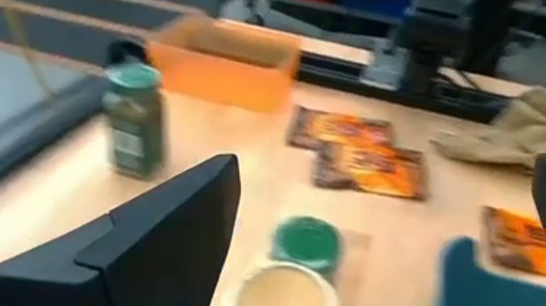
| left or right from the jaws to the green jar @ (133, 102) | Left |
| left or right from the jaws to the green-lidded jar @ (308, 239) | Left |
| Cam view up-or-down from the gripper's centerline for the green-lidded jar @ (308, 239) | Down |
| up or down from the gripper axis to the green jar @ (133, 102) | Down |
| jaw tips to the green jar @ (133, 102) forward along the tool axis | 313 mm |
